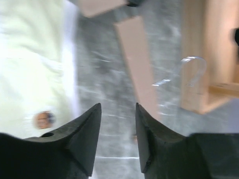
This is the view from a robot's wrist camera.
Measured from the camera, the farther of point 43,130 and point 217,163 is point 43,130.
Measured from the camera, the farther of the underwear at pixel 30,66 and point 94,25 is point 94,25.
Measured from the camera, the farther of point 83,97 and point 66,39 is point 83,97.
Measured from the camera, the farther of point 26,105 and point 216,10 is point 216,10.
